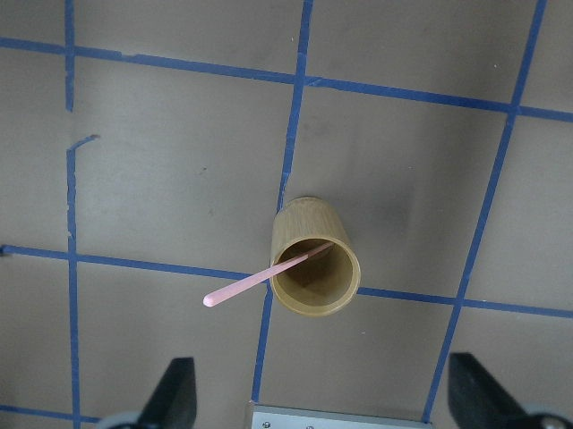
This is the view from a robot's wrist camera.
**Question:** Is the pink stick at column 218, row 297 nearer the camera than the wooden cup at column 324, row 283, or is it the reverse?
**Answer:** pink stick

